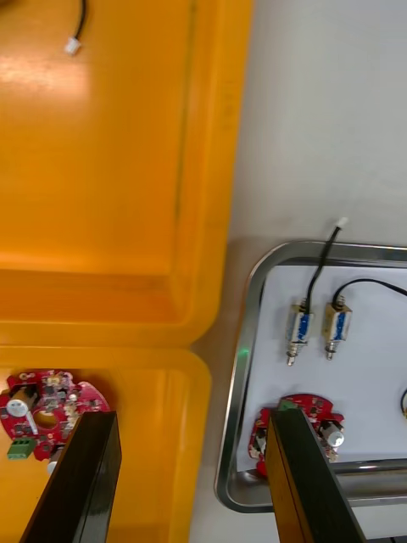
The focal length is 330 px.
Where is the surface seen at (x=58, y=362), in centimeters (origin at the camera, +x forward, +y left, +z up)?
(18.9, 7.8, -5.7)

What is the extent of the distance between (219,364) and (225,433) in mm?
57

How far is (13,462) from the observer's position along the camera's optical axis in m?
0.28

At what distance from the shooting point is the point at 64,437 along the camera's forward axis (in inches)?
10.38

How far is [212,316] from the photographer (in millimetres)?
192

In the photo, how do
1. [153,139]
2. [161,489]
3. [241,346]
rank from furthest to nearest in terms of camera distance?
[161,489] > [241,346] > [153,139]

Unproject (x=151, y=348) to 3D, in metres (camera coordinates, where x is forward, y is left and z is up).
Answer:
(0.194, 0.026, -0.049)

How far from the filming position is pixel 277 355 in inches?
11.24

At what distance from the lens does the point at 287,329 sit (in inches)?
10.92

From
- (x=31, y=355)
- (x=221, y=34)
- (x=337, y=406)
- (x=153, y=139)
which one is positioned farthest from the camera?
(x=337, y=406)

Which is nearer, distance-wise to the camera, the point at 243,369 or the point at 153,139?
the point at 153,139

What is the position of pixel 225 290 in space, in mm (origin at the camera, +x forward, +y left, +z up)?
(262, -23, -21)

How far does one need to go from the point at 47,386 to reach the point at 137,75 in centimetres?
23.1

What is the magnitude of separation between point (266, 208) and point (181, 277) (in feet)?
0.28

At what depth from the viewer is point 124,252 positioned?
241mm

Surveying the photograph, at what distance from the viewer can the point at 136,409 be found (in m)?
0.28

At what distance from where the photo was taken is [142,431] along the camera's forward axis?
11.43 inches

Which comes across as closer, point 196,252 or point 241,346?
point 196,252

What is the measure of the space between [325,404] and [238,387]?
103 mm

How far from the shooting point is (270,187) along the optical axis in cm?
24.2

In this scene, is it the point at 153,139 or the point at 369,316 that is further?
the point at 369,316

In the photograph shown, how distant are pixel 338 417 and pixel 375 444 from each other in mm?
67

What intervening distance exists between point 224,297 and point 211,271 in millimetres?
84
